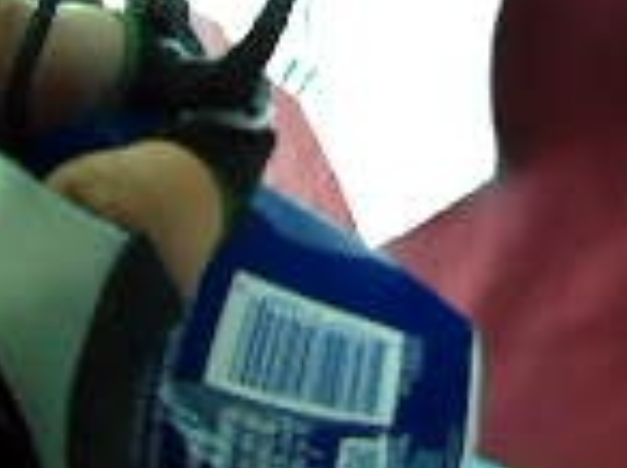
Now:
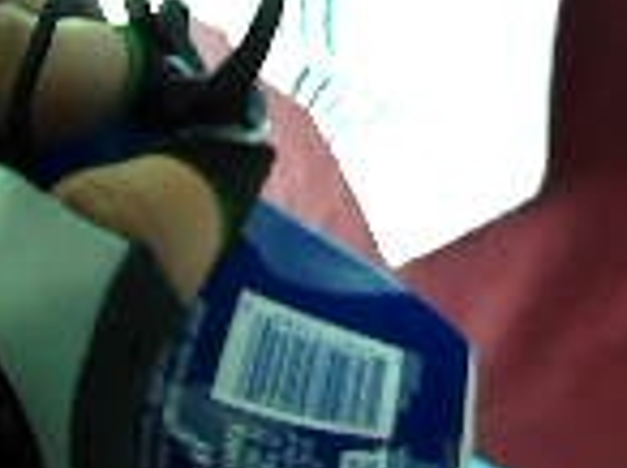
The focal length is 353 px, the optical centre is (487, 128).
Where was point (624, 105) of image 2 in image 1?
[573, 91]
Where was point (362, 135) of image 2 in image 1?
[345, 122]
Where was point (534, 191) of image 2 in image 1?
[490, 172]
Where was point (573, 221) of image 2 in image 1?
[527, 199]
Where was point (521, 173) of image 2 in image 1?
[483, 156]
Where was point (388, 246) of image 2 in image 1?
[368, 229]
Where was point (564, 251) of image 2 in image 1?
[523, 231]
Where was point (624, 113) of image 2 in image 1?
[573, 99]
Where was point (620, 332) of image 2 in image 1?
[578, 313]
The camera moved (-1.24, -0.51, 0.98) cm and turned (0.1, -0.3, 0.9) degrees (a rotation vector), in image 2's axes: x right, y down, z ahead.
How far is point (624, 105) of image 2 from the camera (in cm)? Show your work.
Match in image 1: (573, 91)
Lens distortion: too large to triangulate
Depth ≈ 9.6 cm
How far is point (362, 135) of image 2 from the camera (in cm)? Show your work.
Match in image 1: (345, 122)
Lens distortion: too large to triangulate
Depth ≈ 16.6 cm
